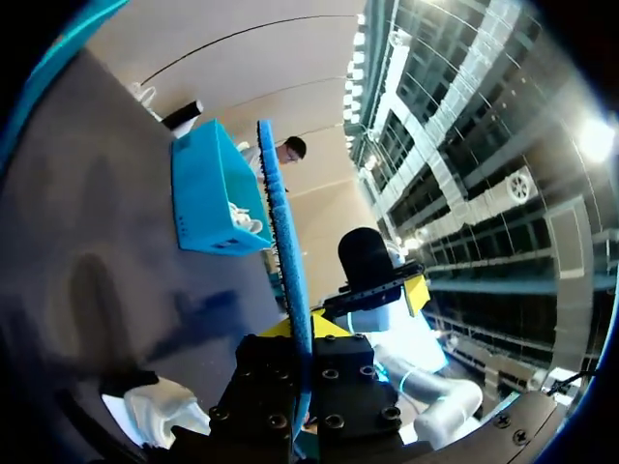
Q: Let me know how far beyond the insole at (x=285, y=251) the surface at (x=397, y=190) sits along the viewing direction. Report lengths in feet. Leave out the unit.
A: 20.7
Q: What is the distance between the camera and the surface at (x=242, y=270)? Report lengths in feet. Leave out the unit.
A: 2.3
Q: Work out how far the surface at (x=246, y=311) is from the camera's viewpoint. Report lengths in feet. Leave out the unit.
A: 2.0
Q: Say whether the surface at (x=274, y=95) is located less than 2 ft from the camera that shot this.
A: No
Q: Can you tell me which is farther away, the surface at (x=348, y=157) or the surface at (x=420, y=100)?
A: surface at (x=420, y=100)
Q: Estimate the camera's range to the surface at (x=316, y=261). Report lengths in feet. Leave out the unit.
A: 8.2
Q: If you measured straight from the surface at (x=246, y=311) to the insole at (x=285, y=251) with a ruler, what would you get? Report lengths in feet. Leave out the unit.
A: 2.1
